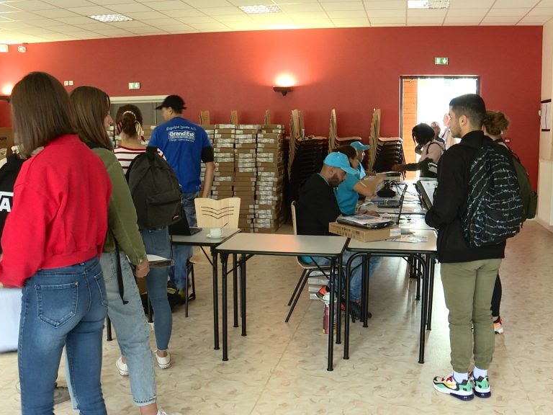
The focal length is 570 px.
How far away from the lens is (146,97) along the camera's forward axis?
379 inches

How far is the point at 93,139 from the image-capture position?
241 cm

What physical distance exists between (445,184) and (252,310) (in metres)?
2.16

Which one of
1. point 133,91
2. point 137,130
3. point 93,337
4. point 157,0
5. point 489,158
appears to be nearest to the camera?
point 93,337

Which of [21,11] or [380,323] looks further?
[21,11]

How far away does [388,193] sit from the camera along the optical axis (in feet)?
18.5

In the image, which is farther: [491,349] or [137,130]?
[137,130]

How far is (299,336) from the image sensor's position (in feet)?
12.5

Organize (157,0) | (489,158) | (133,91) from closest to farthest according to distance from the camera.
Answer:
1. (489,158)
2. (157,0)
3. (133,91)

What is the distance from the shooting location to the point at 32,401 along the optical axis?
1.94m

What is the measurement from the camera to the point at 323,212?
382 cm

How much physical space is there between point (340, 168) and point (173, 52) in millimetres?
6371

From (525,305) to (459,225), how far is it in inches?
82.5

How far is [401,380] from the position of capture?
123 inches

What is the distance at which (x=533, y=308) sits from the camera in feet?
14.2

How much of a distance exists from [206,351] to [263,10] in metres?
5.48

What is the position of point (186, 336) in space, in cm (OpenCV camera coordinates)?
(-60, 87, 383)

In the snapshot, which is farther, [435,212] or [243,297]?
[243,297]

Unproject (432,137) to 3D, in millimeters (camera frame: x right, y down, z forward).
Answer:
(1753, -781, 6316)

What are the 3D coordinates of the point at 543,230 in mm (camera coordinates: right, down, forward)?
(3671, 321, 7664)

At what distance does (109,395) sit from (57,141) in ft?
5.46

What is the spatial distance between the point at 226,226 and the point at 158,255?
52.8 inches

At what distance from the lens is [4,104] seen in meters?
10.5
